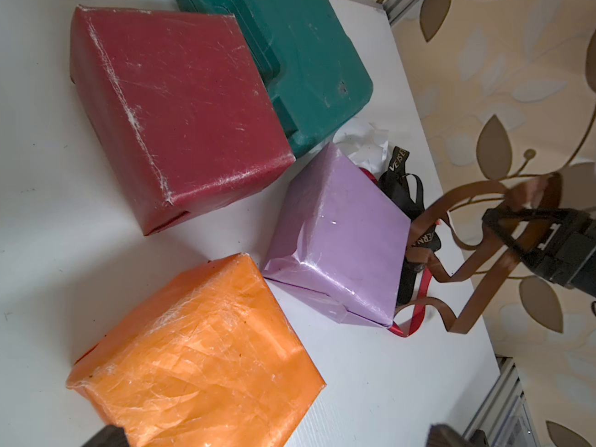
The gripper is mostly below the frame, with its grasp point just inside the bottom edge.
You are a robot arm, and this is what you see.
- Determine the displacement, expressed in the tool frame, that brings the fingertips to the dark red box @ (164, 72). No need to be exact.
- left: 8 cm, up: 11 cm, forward: 19 cm
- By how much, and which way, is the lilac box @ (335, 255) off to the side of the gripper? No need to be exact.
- right: 5 cm
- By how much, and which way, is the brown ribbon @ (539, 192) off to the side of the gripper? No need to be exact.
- right: 29 cm
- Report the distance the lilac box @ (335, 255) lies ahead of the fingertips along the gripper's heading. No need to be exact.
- 20 cm
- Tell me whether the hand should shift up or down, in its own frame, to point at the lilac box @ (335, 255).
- down
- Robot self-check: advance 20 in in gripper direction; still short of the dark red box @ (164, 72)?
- no
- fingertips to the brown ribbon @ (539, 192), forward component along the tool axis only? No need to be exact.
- 27 cm
